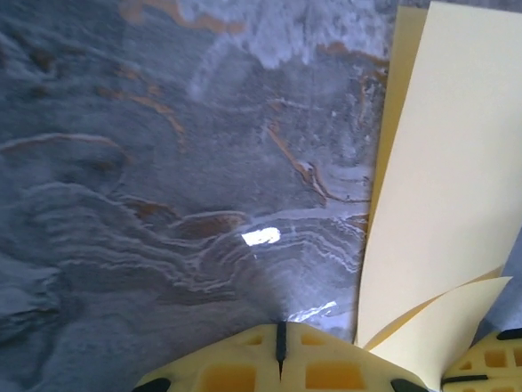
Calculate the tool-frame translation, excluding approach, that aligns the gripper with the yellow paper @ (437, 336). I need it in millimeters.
71 millimeters to the right, 46 millimeters down.

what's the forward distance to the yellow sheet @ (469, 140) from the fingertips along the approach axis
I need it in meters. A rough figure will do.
0.04 meters.

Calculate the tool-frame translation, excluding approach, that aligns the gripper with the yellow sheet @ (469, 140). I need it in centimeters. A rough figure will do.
6 centimeters to the right, 4 centimeters up.

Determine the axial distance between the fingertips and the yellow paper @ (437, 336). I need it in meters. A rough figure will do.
0.05 meters.

